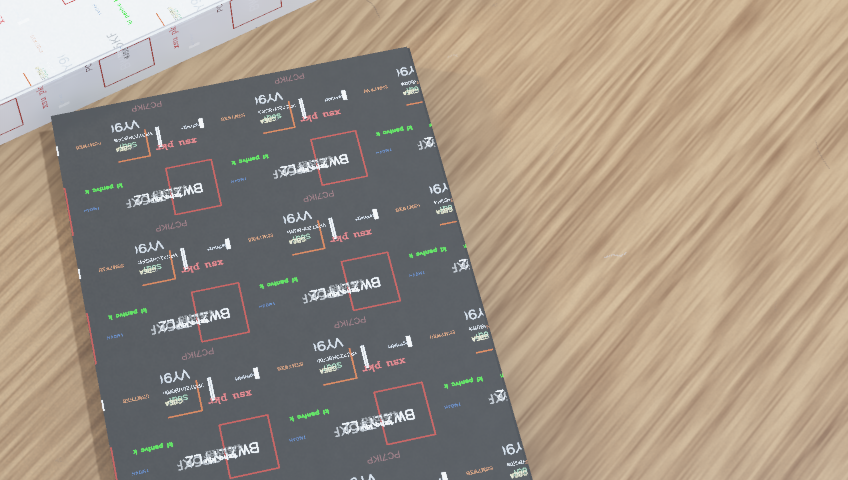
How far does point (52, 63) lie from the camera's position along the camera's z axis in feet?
2.800

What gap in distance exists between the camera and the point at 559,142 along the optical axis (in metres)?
0.861

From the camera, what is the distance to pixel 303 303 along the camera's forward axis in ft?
2.660

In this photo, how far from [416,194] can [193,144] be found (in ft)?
0.281

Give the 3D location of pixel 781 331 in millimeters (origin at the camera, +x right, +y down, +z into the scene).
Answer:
(127, 33, 817)

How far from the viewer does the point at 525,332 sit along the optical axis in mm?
818

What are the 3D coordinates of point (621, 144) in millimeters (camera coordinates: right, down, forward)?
(74, -36, 860)

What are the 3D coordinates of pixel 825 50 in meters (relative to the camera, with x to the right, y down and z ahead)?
(0.154, -0.073, 0.882)

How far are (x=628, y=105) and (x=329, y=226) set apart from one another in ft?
0.420

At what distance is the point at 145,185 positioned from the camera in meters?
0.838

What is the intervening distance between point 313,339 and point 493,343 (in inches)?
2.48

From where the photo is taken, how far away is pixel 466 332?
80.4 centimetres

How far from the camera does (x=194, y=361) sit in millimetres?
799

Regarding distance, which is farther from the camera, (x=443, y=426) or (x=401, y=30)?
(x=401, y=30)

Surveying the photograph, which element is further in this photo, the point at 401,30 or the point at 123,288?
the point at 401,30

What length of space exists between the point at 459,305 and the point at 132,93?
0.529 ft

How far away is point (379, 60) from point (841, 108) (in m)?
0.176

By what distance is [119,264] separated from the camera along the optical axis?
0.820 metres

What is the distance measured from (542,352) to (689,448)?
63mm

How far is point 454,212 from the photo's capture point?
2.727ft
